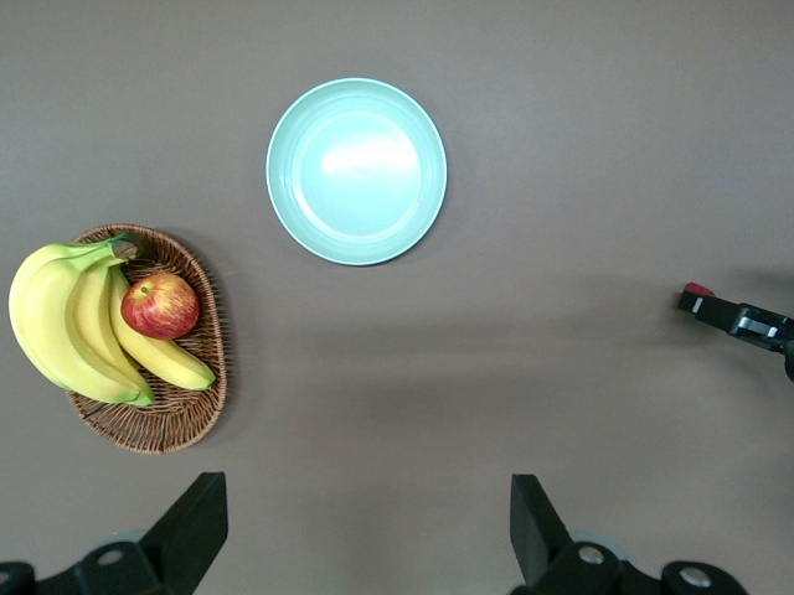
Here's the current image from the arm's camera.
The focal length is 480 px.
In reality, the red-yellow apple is 76 millimetres wide.
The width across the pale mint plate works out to 198 millimetres.
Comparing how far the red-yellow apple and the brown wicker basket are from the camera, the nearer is the red-yellow apple.
